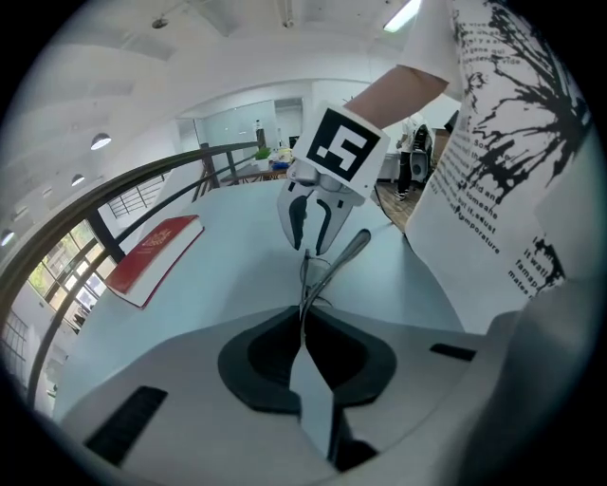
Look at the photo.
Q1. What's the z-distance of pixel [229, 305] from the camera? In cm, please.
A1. About 19.8 cm from the camera.

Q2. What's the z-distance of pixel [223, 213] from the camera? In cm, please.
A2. About 47.6 cm from the camera.

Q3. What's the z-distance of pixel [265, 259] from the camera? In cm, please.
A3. About 27.5 cm from the camera.

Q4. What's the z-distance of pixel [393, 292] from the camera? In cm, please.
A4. About 19.0 cm from the camera.

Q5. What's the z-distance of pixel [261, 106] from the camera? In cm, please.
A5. About 350.9 cm from the camera.

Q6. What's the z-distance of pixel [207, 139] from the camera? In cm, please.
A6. About 394.0 cm from the camera.

